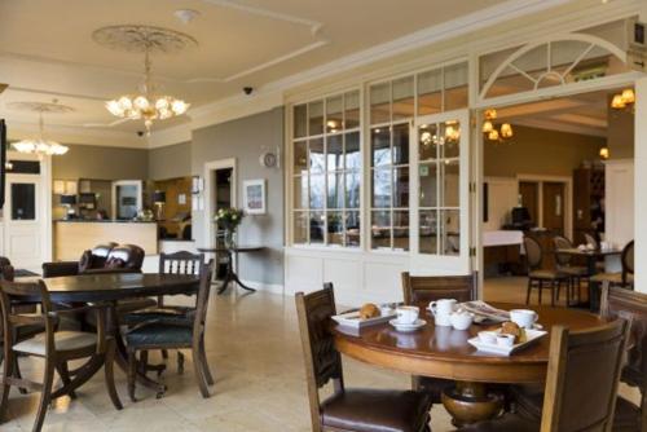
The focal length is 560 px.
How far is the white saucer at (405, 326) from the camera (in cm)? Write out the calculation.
Edge pixels: (389, 323), (426, 323)
True size: about 15.4 cm
Size in the image = 426 - 389 = 37 px
Depth = focal length * true size / size in the image = 560 * 15.4 / 37 = 233.1 cm
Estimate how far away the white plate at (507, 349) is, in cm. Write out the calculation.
Edge pixels: (468, 343), (547, 332)
True size: about 28.5 cm
Size in the image = sqrt((547 - 468)^2 + (343 - 332)^2) = 80 px
Depth = focal length * true size / size in the image = 560 * 28.5 / 80 = 199.5 cm
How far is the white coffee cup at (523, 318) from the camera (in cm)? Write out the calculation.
Edge pixels: (509, 314), (537, 319)
True size: about 12.1 cm
Size in the image = sqrt((537 - 509)^2 + (319 - 314)^2) = 28 px
Depth = focal length * true size / size in the image = 560 * 12.1 / 28 = 242.0 cm
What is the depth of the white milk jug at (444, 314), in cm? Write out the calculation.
Edge pixels: (427, 308), (455, 308)
True size: about 12.3 cm
Size in the image = 455 - 427 = 28 px
Depth = focal length * true size / size in the image = 560 * 12.3 / 28 = 246.0 cm
